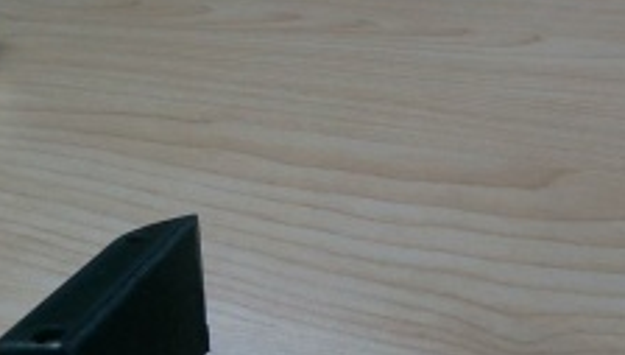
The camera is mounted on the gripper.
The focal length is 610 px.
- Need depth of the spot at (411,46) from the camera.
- 27.5 cm
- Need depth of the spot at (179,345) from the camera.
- 9.1 cm
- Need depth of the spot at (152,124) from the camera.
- 24.6 cm
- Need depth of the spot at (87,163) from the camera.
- 23.0 cm
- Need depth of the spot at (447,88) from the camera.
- 24.5 cm
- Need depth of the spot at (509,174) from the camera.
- 19.9 cm
